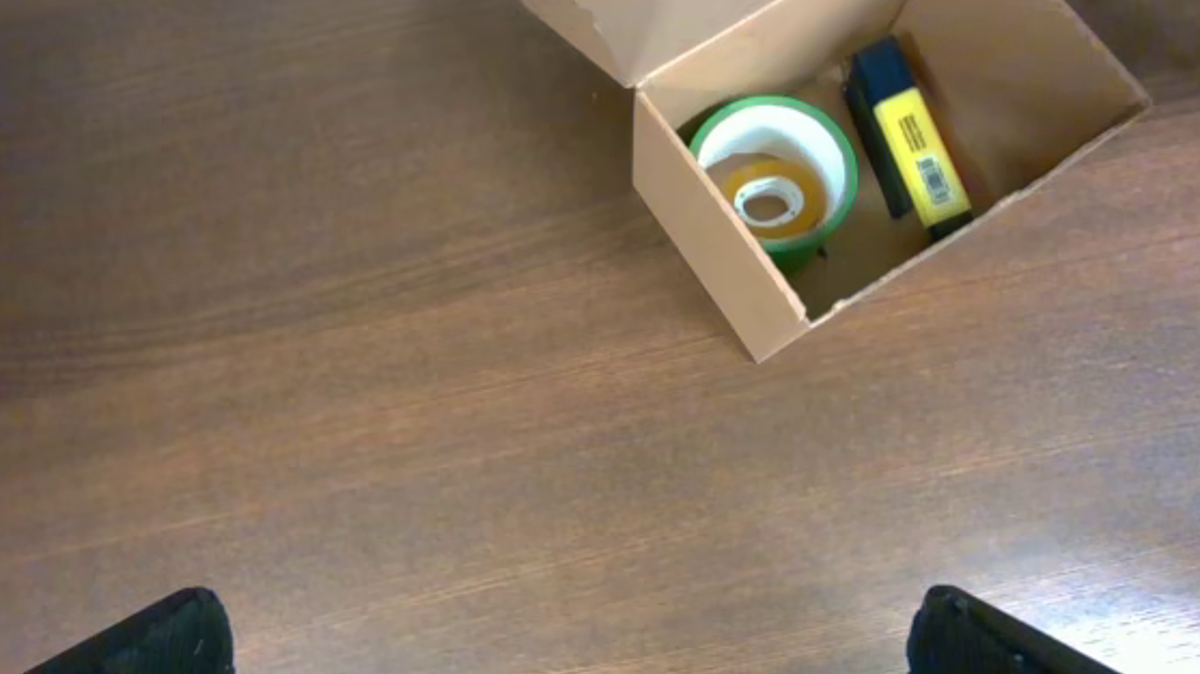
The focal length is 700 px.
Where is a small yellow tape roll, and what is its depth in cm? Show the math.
Location: (778, 179)
Endpoints: (756, 161), (805, 234)
Size in the image = sqrt((805 - 756)**2 + (234 - 161)**2) = 88 px
Physical size ~ 5.2 cm
Depth = focal length * physical size / size in the image = 700 * 5.2 / 88 = 41.4 cm
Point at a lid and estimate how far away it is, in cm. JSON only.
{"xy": [634, 26], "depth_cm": 33.7}
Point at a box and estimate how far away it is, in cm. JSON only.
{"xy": [1033, 93], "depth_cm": 37.1}
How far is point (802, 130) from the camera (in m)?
0.38
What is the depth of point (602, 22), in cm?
34.3
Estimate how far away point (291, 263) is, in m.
0.43
